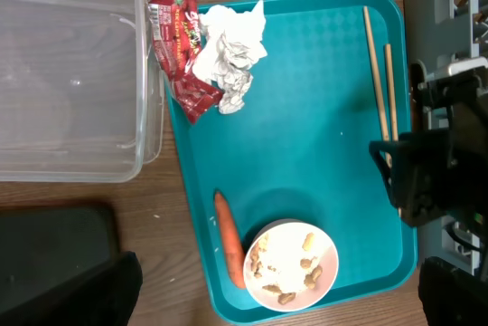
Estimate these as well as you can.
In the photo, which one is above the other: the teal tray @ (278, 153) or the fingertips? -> the teal tray @ (278, 153)
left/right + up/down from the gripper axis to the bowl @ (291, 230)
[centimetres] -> 1.4 cm right, then 18.0 cm down
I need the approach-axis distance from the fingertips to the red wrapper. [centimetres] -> 27.3 cm
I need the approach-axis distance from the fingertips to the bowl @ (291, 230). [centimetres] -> 24.2 cm
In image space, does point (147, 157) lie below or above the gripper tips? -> above
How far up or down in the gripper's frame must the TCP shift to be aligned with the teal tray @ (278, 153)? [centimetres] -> 8.4 cm down
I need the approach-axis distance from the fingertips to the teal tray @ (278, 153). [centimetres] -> 27.9 cm
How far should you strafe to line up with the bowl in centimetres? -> 1.4 cm right
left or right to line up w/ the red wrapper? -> left
